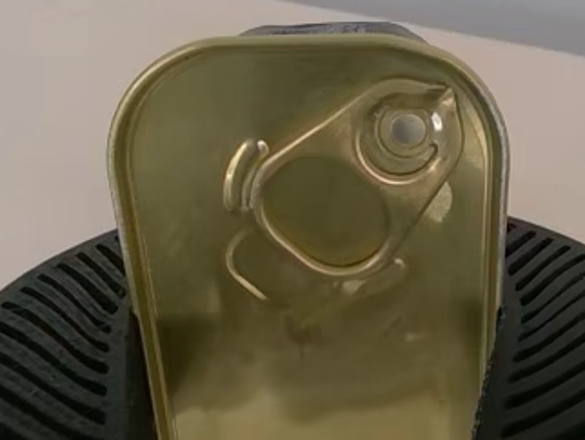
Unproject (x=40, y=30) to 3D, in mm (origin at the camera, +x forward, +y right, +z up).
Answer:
(467, -156, 119)

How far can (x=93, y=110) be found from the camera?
0.424 metres

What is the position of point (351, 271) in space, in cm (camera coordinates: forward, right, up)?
(9.4, 0.8, -0.7)

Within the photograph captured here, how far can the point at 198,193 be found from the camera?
0.094 metres

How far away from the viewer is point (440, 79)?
8.7 cm

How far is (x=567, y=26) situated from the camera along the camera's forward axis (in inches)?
16.46

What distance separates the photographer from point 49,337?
0.094 meters

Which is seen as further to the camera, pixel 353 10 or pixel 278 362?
pixel 353 10

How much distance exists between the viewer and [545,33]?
16.89 inches

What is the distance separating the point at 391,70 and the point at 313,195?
1.9 centimetres

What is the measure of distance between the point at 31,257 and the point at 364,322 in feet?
1.030

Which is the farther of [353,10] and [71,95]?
[353,10]

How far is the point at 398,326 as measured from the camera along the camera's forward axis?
96 mm

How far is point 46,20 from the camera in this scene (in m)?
0.471

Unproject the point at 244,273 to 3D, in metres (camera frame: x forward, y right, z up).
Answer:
(0.097, -0.006, -0.007)

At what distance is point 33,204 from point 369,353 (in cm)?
33.2

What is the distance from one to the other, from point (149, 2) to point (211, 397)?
40.5 cm

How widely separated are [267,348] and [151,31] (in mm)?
384

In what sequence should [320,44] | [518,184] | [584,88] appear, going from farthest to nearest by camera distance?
1. [584,88]
2. [518,184]
3. [320,44]

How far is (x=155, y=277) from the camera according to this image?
3.84 inches

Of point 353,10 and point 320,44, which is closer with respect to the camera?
point 320,44

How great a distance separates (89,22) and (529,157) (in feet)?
0.932

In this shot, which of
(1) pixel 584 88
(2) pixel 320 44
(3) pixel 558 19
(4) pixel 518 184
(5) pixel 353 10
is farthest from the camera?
(5) pixel 353 10
